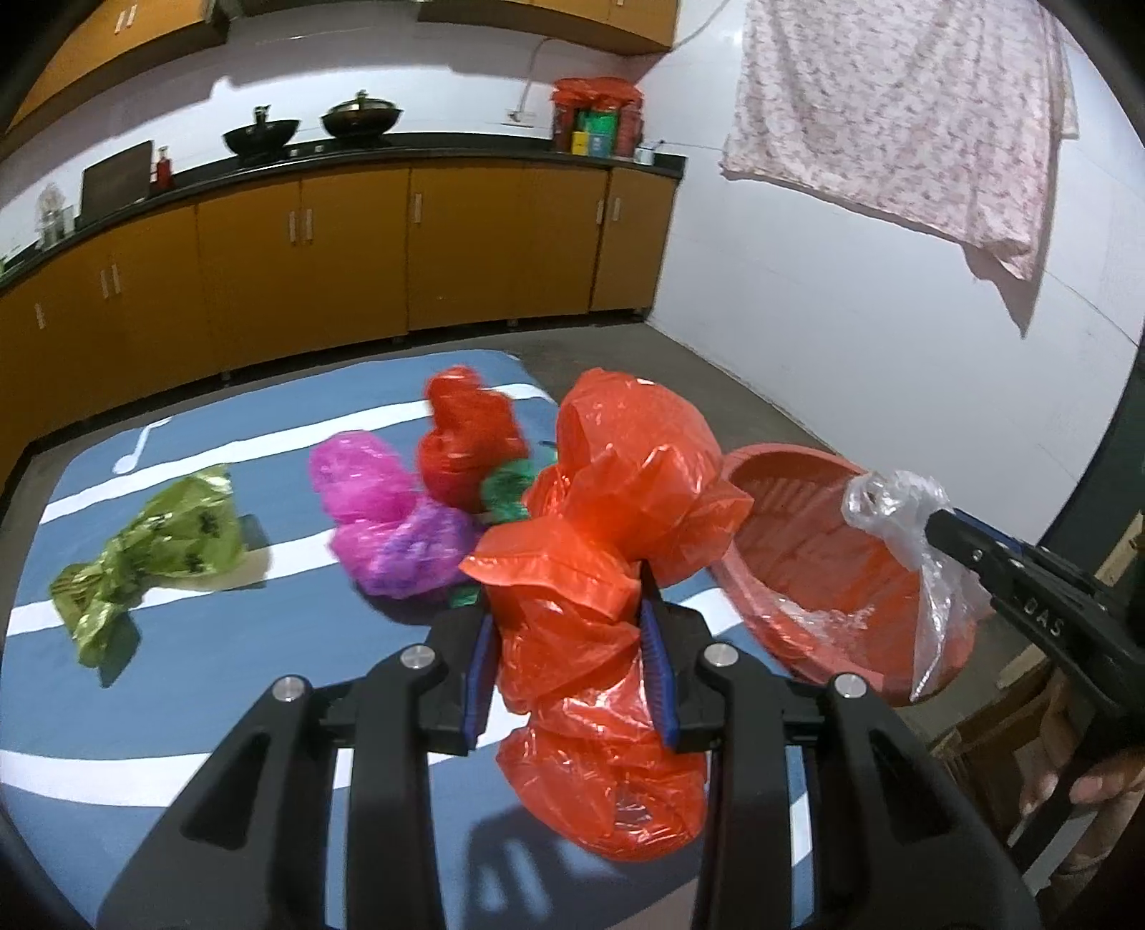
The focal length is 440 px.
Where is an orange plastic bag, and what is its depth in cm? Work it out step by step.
Pixel: (474, 434)
Edges: (424, 482), (499, 393)
Span in the image = sqrt((499 - 424)**2 + (482 - 393)**2) = 116 px
Real span ~ 5.8 cm
Depth = focal length * real span / span in the image = 440 * 5.8 / 116 = 22.0 cm
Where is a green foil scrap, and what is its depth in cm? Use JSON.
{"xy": [197, 528], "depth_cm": 18.6}
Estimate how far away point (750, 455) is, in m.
0.372
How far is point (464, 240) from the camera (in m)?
1.403
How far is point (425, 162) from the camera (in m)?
1.148
